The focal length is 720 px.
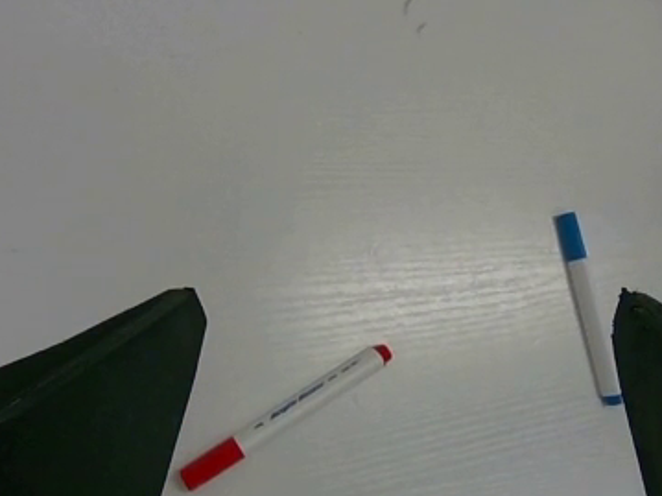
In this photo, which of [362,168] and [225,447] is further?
[362,168]

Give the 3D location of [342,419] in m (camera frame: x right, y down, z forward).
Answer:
(0.007, 0.092, 0.394)

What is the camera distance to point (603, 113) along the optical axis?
0.461 m

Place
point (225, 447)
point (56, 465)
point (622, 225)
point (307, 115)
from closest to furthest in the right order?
1. point (56, 465)
2. point (225, 447)
3. point (307, 115)
4. point (622, 225)

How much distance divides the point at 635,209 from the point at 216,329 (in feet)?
0.907

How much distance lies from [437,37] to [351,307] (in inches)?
6.92

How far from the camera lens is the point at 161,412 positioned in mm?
136

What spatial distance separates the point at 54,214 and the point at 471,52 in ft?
0.840

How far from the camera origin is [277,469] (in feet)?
1.259

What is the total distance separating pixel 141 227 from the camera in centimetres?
38.6

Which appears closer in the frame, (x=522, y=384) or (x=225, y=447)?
(x=225, y=447)

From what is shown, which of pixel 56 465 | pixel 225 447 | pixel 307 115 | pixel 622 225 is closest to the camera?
pixel 56 465

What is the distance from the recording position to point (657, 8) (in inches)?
19.07

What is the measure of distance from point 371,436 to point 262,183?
150 mm

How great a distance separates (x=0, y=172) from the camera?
1.230ft

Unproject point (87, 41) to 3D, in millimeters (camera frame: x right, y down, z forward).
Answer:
(-126, -108, 393)

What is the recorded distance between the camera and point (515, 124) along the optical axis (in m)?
0.444

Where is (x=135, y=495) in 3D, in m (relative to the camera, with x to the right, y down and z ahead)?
(-0.031, 0.040, 0.125)

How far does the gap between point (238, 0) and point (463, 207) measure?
6.92 inches

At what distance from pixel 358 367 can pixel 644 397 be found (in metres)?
0.279

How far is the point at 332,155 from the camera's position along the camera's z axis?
1.359 feet

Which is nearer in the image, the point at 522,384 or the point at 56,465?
the point at 56,465

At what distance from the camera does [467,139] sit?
0.435 m
